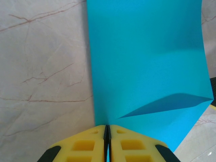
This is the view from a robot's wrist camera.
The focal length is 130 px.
Across and up/down, how far is the paper at [145, 60] from where the TCP is pointing in cm?

2.7 to the right; 4.4 up

how far in front of the tool tip is the paper at [145, 60], along the approach
Give it in cm. Just the number.

2.3

